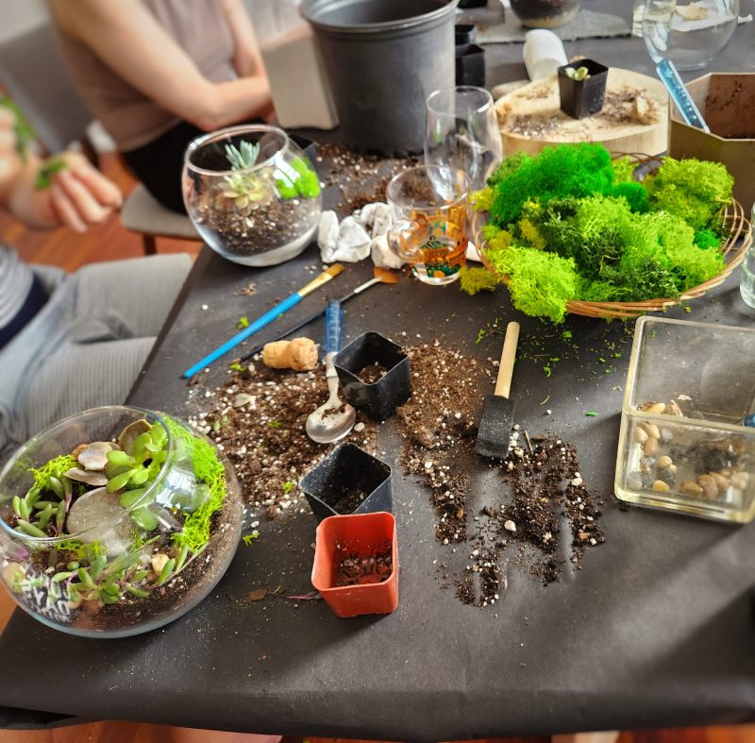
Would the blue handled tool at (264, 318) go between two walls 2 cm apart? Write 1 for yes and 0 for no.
1
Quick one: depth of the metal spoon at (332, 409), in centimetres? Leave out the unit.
78.9
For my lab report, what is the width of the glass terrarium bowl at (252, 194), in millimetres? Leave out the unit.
165
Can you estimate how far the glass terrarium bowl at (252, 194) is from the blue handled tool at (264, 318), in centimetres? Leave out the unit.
13.9
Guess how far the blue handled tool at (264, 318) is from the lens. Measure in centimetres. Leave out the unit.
89.8
